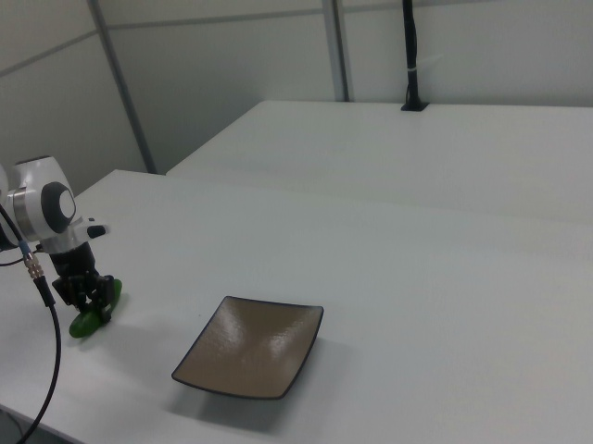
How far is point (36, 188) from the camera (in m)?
0.965
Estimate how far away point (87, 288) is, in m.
1.125
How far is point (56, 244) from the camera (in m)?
1.063
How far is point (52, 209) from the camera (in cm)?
95.9
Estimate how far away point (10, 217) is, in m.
0.941
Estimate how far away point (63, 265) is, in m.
1.087
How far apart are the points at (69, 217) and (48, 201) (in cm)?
5.2
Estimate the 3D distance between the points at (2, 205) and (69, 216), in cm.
22.5
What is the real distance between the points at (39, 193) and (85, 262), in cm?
19.8
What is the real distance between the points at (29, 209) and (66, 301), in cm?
29.3
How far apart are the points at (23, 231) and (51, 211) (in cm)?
5.7
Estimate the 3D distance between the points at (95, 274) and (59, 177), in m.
0.209
